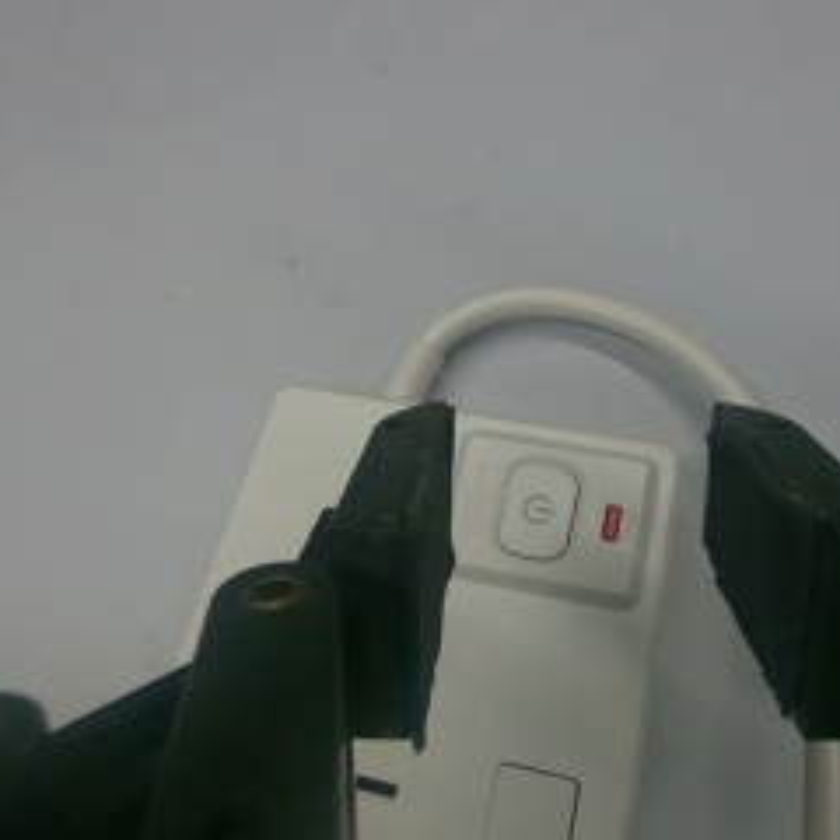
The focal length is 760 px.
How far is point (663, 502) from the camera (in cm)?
13.9
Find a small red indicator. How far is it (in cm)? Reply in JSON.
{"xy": [614, 512], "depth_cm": 13.8}
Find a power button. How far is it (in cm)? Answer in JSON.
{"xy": [537, 516], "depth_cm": 13.9}
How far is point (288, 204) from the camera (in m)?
0.212
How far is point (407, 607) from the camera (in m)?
0.072
